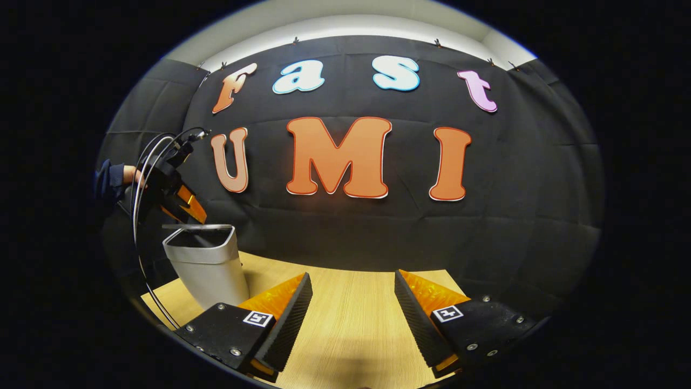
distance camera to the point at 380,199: 56.2 cm
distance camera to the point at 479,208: 53.0 cm
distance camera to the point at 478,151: 48.4 cm
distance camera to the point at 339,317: 39.8 cm
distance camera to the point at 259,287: 49.7 cm
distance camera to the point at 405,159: 52.5 cm
